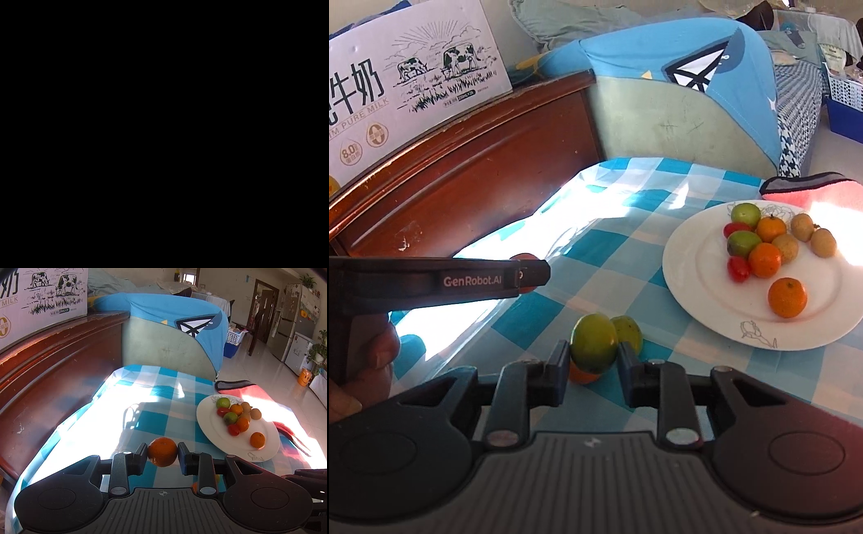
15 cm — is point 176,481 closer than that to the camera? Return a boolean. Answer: False
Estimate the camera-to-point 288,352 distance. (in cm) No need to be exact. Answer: 206
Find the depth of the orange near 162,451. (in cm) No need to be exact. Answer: 13
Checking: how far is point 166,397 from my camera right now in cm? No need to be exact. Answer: 36
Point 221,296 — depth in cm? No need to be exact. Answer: 329
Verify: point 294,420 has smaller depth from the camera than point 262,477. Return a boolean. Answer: False
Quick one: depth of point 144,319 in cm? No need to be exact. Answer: 38
